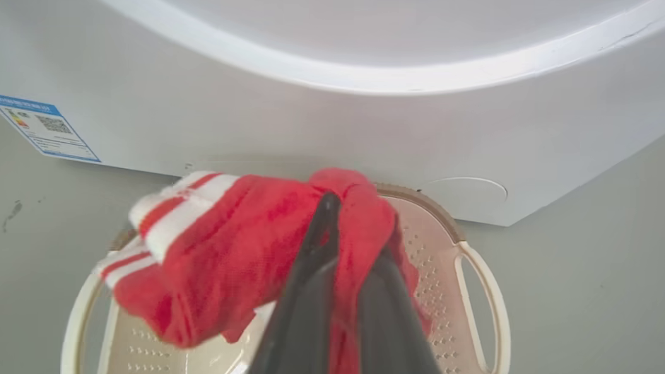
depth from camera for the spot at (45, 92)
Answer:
31.1 cm
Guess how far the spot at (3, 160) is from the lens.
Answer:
44.2 cm
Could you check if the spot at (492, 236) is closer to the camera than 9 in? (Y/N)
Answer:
N
